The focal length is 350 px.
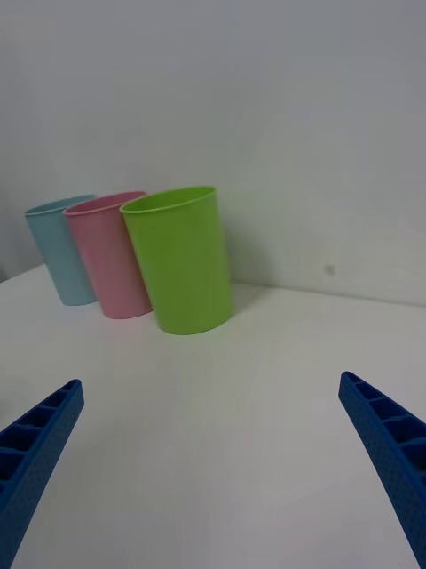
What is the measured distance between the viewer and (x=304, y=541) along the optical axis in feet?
0.901

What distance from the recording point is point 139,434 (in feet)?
1.345

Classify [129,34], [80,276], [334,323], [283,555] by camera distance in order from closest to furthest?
[283,555], [334,323], [129,34], [80,276]

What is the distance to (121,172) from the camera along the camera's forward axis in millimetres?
774

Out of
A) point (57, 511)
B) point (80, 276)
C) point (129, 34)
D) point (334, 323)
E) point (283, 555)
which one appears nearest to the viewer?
point (283, 555)

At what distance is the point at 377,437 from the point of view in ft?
0.368

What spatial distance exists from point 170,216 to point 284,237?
22.2 centimetres

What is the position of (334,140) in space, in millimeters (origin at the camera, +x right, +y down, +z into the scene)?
(175, -206, 486)

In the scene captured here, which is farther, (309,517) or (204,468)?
(204,468)

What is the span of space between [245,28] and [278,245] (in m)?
0.331

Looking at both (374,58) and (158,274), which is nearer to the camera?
(374,58)

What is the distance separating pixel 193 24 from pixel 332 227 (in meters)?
0.379

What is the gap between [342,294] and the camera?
59.1 cm

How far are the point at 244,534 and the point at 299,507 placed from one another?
52mm

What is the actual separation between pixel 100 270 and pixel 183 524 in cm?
43.6

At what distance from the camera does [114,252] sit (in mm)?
601

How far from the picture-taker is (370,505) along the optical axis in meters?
0.286

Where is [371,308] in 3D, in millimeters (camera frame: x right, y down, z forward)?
(251, 32, 538)

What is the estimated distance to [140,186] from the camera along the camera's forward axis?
75.4 cm

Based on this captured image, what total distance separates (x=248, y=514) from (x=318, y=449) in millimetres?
92

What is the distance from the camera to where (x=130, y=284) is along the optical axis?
0.641 metres

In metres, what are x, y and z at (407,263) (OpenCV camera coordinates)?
(0.287, -0.034, 0.501)

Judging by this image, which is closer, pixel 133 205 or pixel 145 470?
pixel 145 470
